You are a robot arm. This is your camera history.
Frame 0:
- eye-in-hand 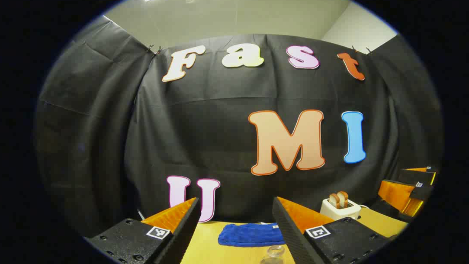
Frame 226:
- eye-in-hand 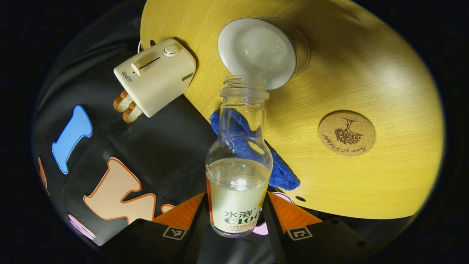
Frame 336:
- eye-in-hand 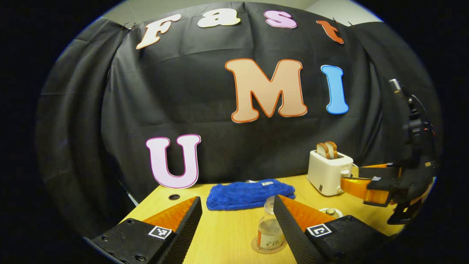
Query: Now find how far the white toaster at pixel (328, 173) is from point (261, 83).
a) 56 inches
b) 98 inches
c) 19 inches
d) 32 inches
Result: c
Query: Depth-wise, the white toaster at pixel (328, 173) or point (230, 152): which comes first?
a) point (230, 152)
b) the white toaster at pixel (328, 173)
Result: b
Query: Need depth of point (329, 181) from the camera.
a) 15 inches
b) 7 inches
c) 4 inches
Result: a
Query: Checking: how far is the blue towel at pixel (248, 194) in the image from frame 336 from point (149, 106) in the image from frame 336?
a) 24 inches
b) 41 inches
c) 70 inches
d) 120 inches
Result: a
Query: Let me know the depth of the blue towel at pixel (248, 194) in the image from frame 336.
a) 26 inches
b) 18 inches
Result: b
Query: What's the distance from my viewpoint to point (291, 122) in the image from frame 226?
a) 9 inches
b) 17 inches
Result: a
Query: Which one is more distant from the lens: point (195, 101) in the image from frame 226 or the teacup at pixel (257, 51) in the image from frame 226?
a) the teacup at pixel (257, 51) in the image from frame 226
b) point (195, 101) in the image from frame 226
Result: b
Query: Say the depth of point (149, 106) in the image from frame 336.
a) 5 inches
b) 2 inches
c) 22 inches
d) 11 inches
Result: c
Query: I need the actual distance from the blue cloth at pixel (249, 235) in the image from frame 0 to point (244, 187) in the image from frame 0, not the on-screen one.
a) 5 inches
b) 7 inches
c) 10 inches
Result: c
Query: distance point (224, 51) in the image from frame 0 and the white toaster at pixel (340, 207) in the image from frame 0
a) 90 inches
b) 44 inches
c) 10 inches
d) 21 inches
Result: b
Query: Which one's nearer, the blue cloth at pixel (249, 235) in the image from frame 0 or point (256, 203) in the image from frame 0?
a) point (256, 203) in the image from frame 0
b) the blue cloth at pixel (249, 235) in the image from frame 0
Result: b
